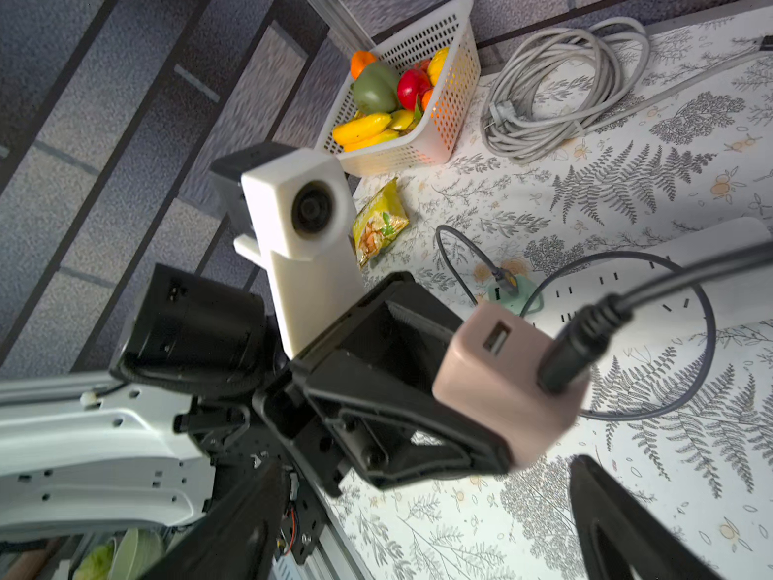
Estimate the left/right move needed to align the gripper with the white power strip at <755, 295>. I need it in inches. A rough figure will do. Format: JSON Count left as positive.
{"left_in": -10}
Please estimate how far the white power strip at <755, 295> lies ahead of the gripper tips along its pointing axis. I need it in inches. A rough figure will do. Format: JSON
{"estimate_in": 6}
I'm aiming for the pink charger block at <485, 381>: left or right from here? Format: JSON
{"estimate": "right"}
